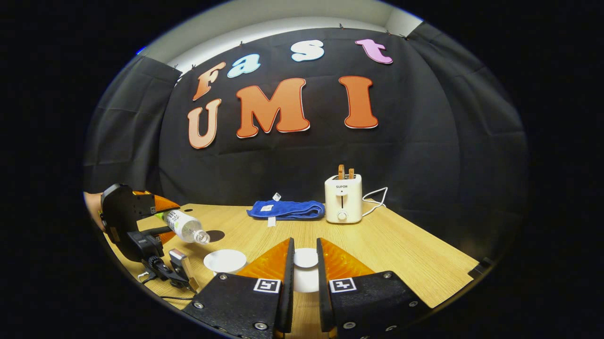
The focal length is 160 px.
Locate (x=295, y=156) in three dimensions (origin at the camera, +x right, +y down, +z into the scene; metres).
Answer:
(-0.036, -0.086, 0.656)

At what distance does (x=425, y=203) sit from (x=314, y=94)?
761mm

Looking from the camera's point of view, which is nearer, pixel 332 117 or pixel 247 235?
pixel 247 235

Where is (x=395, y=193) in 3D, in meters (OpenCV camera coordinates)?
(0.415, 0.099, 0.584)

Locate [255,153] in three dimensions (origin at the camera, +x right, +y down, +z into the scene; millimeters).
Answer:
(-224, -107, 678)

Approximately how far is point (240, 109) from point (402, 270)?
89.3cm

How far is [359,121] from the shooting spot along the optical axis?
1.860ft

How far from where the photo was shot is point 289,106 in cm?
61.8

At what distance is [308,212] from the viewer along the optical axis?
512 millimetres

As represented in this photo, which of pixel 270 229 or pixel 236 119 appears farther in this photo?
pixel 236 119

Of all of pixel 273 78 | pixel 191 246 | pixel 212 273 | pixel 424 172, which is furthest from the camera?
pixel 273 78

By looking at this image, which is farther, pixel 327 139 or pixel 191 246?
pixel 327 139

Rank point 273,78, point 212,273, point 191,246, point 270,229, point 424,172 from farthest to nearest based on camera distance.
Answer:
1. point 273,78
2. point 424,172
3. point 270,229
4. point 191,246
5. point 212,273

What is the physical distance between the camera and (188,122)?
717mm

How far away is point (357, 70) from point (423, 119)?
40.3 cm

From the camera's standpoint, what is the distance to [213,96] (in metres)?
0.683

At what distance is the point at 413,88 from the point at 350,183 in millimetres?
616

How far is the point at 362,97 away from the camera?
54.1cm

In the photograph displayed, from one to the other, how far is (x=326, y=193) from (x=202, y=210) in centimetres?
65.6

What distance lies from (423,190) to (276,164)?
2.280ft

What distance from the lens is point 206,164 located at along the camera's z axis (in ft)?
2.353

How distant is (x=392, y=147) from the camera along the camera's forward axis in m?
0.556

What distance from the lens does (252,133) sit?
0.661m
